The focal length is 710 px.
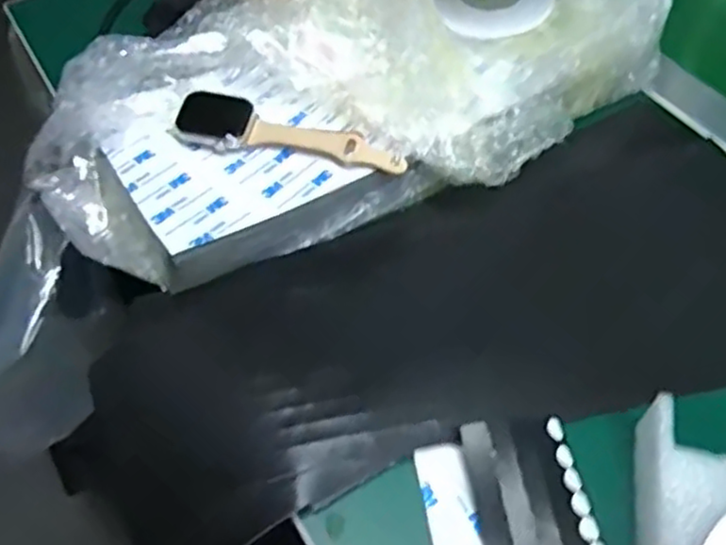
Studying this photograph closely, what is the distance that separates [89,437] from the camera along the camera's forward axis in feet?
3.178

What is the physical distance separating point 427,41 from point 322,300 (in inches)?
24.94

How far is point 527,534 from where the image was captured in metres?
0.302

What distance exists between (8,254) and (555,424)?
0.339 meters

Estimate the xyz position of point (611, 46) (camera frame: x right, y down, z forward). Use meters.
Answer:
(0.151, -0.137, 0.433)

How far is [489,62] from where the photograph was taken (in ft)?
1.473

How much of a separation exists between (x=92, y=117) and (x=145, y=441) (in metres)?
0.699

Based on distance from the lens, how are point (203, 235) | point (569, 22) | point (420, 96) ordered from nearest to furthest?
point (203, 235) < point (420, 96) < point (569, 22)

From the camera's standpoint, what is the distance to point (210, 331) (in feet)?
3.233

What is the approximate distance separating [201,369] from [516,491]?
0.756 meters

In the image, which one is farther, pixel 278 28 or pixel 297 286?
pixel 297 286

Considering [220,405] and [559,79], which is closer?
[559,79]

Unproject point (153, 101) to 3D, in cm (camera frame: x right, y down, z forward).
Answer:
(-12.2, -10.0, 41.6)

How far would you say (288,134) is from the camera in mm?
407

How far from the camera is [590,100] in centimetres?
45.4

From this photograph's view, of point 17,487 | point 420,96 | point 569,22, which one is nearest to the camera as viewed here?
point 420,96

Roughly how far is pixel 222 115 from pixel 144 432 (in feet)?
2.299

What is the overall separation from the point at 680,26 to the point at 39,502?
3.578ft

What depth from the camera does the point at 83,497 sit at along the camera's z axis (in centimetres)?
98.9

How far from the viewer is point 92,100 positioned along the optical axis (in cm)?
40.6

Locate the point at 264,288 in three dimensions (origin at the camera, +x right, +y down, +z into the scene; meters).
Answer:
(-0.136, 0.021, 0.985)

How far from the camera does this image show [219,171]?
0.393m

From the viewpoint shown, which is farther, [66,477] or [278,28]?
[66,477]
